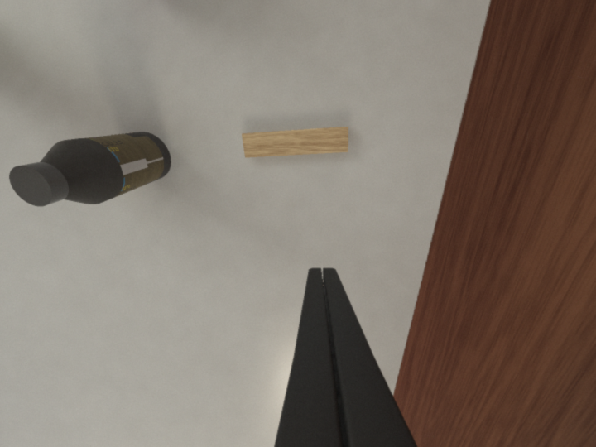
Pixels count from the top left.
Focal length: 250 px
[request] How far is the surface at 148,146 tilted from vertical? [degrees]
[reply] 0°
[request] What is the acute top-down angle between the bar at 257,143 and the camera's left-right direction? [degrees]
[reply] 4°
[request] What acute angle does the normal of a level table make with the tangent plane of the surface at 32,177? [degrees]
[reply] 90°
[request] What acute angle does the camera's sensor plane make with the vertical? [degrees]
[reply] 65°
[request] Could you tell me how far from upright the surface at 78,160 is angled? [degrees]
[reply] 30°
